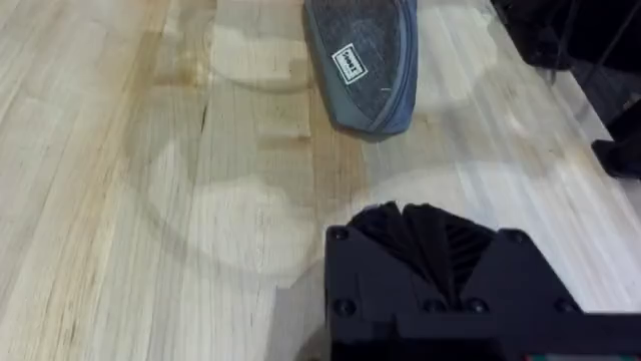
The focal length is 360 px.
Give me the depth of the point at (348, 272). I need it in centimetres. Reply in plain English.
Answer:
Close to 12.1 centimeters.
Looking at this photo, what's the depth of the point at (639, 183) in centimetres? Reply in plain English.
Answer:
I'd estimate 38.7 centimeters.
Report the point-to-point distance between the point at (348, 272) and the point at (398, 130). I need it in centimetres. Reply in plain English.
Answer:
approx 23.0 centimeters
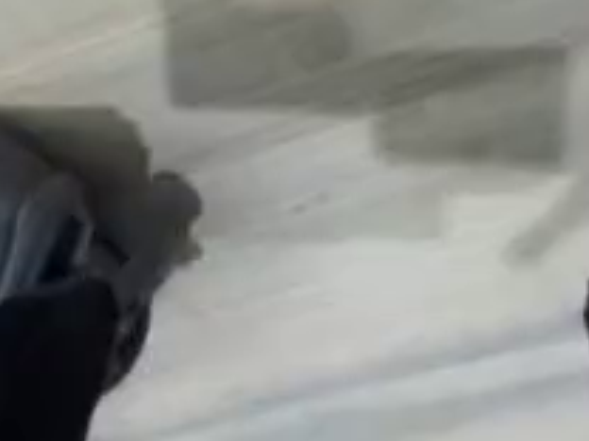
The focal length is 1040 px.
Give me the depth of the point at (140, 69). I need it in centimetres. Reply in plain English.
Answer:
Close to 28.4 centimeters.
Looking at this photo, what's the depth of the point at (570, 278) in centimetres? Reply in plain English.
Answer:
I'd estimate 29.8 centimeters.
Report the point-to-point distance between the point at (570, 278) and the point at (52, 187). I need it in centimetres. Reply in plain English.
Answer:
approx 14.7 centimeters
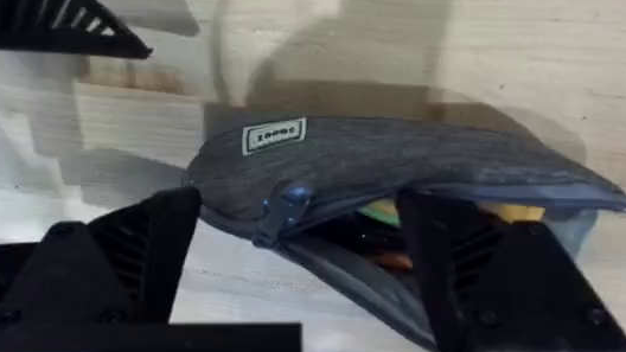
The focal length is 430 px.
Give me the depth of the point at (2, 270). I need it in centimetres. Reply in plain English.
Answer:
Close to 19.1 centimeters.
Looking at this photo, what's the depth of the point at (470, 217) in centimetres? Reply in plain English.
Answer:
I'd estimate 15.7 centimeters.
Report the point-to-point distance between the point at (2, 270) and the point at (251, 49). I need it in centimetres. Reply in plain English.
Answer:
approx 17.4 centimeters
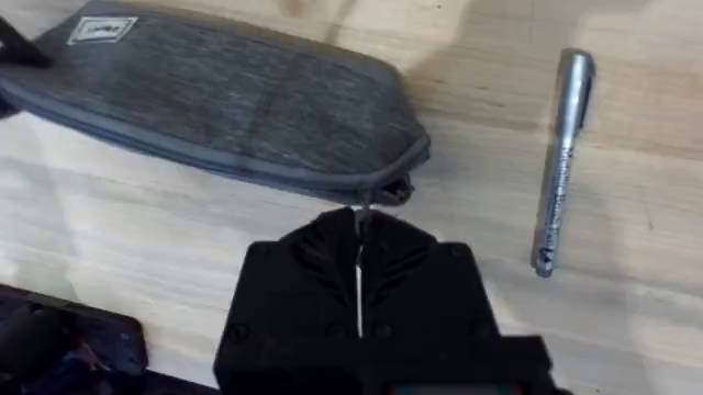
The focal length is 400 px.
Give me the depth of the point at (205, 124). I need it in centimetres. Reply in plain English.
Answer:
Close to 18.7 centimeters.
Looking at this photo, what's the depth of the point at (181, 235) in centimetres? Reply in plain English.
Answer:
I'd estimate 33.2 centimeters.
Report the point-to-point distance between the point at (19, 270) and the point at (387, 66). I need it in centimetres. Reply in plain English.
Answer:
approx 41.5 centimeters
